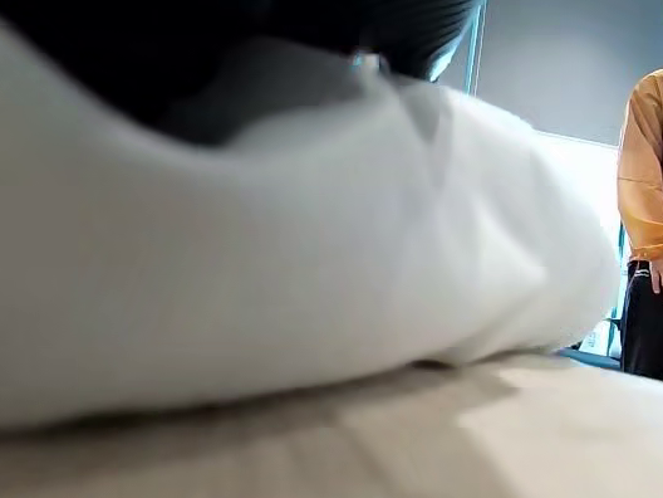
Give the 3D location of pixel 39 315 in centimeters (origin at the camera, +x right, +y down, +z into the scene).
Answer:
(-4.0, 0.9, 5.1)

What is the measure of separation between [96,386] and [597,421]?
107mm

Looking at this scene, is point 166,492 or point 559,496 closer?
point 166,492

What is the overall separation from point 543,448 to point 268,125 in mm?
75

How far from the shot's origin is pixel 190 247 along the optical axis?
5.9 centimetres

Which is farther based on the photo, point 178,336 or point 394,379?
point 394,379

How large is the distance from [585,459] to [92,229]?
3.80 inches

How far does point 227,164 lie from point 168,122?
2.5cm

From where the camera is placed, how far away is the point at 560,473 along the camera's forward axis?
0.069 metres

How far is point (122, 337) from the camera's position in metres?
0.057

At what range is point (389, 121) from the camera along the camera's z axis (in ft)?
0.263

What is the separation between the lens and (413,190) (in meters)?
0.085

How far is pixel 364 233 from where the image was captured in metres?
0.077

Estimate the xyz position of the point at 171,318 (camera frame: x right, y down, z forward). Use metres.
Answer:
(-0.025, 0.011, 0.060)

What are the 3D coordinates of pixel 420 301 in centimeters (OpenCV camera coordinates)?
(1.9, 1.2, 8.7)

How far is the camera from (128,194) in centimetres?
5.3

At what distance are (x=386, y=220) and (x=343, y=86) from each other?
0.028 m

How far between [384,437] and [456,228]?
5.2 cm

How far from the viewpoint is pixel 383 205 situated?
0.261 ft

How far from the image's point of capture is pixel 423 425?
64 mm
